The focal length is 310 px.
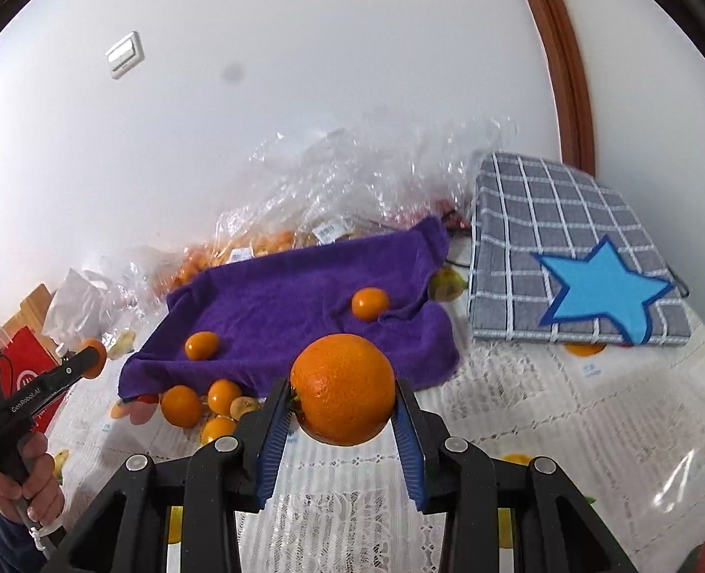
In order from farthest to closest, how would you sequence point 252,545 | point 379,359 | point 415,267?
point 415,267
point 252,545
point 379,359

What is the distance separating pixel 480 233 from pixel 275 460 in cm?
30.3

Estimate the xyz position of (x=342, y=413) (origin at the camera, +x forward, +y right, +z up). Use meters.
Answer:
(0.098, -0.003, -0.043)

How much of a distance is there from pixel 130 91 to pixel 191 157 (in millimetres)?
225

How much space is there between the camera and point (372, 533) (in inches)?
5.28

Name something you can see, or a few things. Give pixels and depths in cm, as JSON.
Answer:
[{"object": "blue star", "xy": [578, 263], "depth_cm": 25.3}, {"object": "towel", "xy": [285, 299], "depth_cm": 37.3}]

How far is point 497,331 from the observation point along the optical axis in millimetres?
226

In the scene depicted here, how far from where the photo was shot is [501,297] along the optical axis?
0.248 meters

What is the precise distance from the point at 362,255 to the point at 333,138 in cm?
23.7

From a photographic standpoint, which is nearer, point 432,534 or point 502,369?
point 432,534

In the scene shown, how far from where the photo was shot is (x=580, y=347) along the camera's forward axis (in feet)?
0.651

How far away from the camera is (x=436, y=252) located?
1.140ft

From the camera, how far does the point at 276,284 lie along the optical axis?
1.357ft

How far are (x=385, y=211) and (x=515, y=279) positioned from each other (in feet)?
0.718

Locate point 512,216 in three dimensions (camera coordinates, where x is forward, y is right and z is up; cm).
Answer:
(32.3, 19.0, 8.6)

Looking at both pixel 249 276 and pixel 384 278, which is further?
pixel 249 276

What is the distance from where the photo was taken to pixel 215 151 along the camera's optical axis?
19.26 inches

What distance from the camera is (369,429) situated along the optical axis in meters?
0.100
